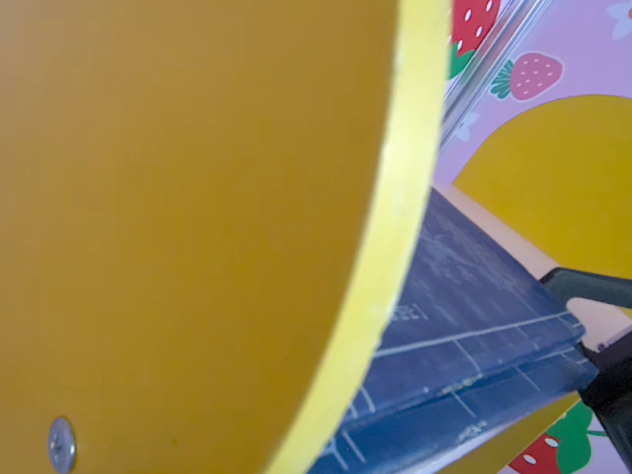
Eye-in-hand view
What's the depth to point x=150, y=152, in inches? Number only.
3.3
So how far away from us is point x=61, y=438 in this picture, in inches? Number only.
3.8
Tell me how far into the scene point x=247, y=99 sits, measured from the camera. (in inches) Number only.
2.7
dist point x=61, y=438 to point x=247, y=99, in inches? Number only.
3.0
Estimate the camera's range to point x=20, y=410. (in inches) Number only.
4.3
